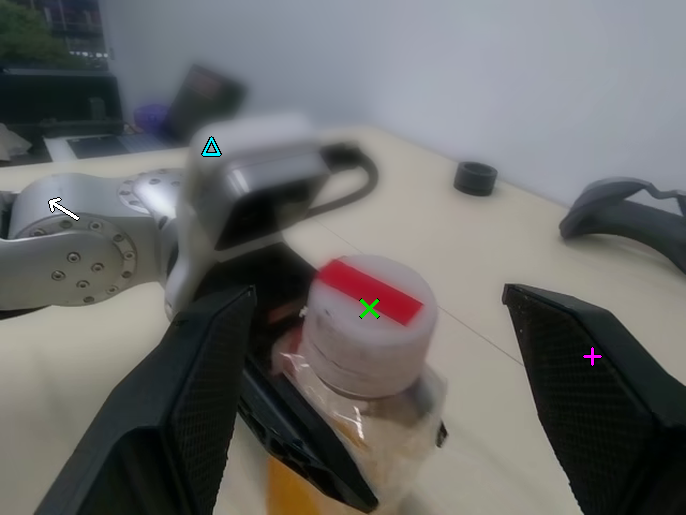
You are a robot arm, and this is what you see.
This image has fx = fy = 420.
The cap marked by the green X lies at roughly 12.4 cm from the camera.
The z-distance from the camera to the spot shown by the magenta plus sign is 7.0 cm.
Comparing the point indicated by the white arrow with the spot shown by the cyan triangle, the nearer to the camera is the spot shown by the cyan triangle.
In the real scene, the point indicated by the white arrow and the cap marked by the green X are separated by 17.0 cm, point to point.
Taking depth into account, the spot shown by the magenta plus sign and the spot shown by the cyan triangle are 12.1 cm apart.
